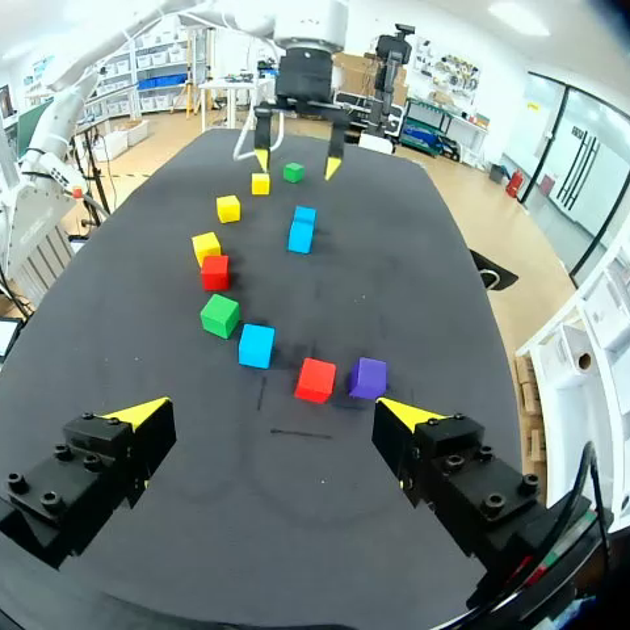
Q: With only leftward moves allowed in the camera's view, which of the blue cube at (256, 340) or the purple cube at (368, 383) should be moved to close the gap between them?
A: the purple cube
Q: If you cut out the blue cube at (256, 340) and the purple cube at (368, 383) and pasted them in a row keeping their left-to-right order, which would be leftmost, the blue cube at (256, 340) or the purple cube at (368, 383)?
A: the blue cube
